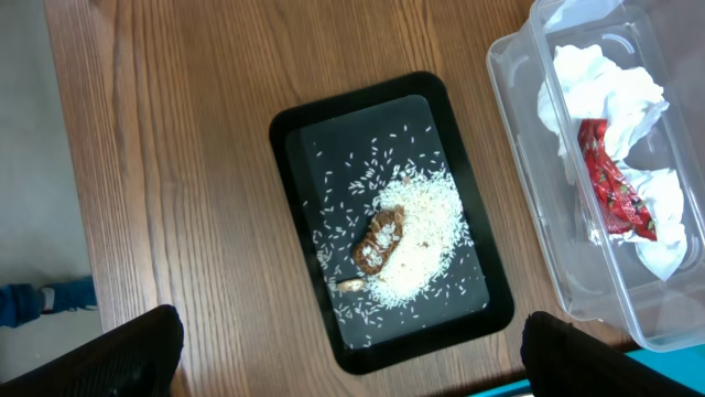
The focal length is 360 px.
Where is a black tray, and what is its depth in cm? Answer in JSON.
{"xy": [328, 128], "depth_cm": 39.6}
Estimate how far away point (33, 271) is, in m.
1.185
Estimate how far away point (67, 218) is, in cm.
119.7
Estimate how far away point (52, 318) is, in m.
1.169
